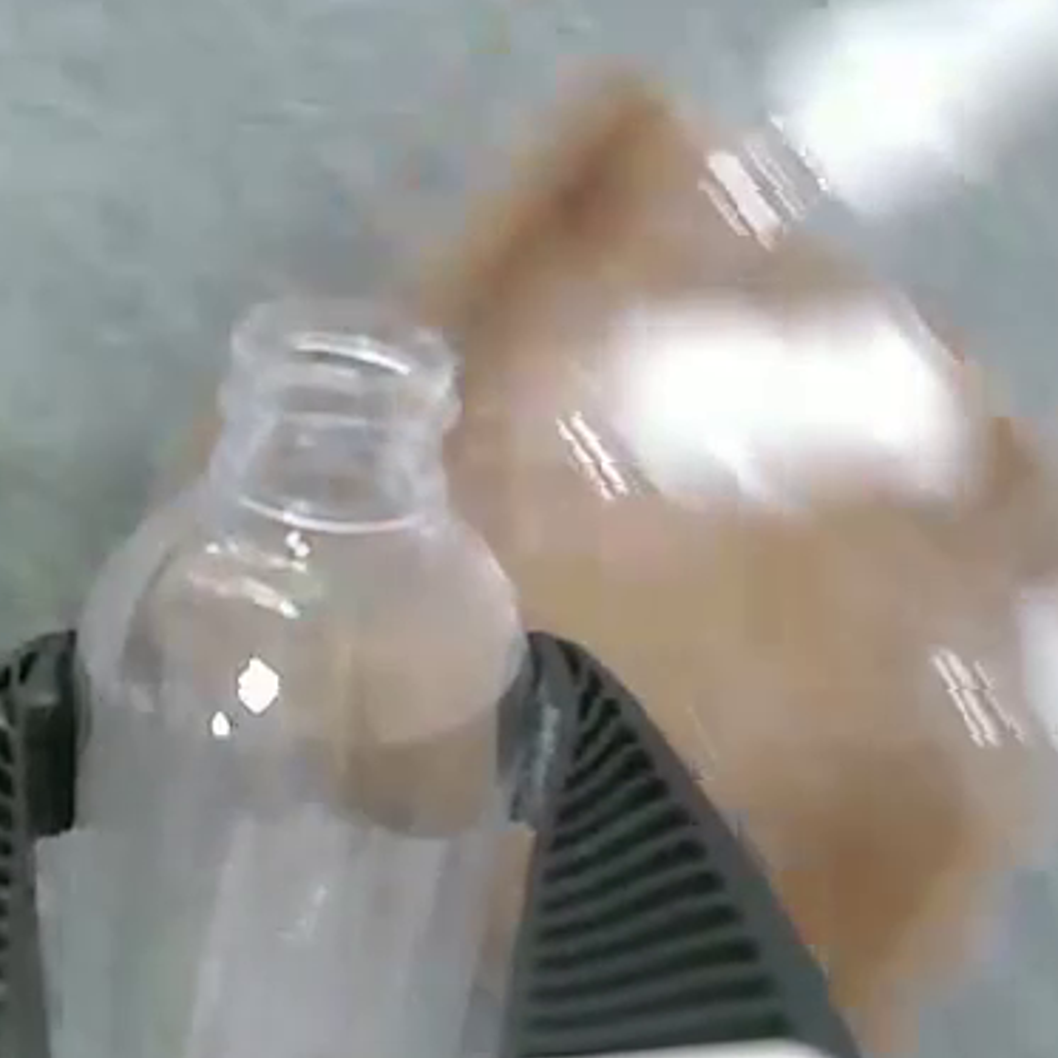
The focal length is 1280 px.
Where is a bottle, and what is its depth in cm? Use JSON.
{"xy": [313, 733], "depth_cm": 12.8}
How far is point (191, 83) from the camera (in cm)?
30.4
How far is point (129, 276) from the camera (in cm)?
28.6
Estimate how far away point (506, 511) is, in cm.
28.2
